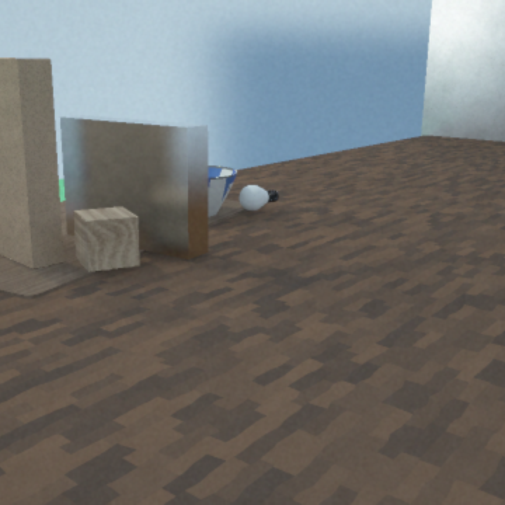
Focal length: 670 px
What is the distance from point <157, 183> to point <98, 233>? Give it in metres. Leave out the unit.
0.073

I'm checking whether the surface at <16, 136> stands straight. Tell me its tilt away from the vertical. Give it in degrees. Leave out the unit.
0

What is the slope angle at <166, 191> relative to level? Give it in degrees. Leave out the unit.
90

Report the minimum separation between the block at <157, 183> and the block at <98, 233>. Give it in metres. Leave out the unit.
0.017

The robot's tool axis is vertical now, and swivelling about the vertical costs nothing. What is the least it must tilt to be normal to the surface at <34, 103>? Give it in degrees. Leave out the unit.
90

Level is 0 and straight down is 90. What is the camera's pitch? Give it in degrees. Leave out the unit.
16

